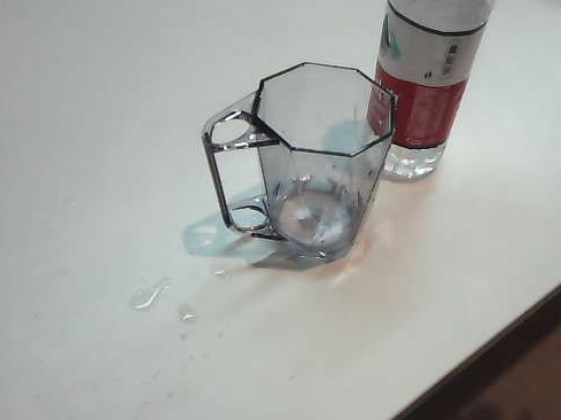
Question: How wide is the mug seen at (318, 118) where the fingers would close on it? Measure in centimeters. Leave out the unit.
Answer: 10

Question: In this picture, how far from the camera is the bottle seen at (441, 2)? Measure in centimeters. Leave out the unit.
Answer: 30

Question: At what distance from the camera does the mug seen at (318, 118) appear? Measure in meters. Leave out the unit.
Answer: 0.33

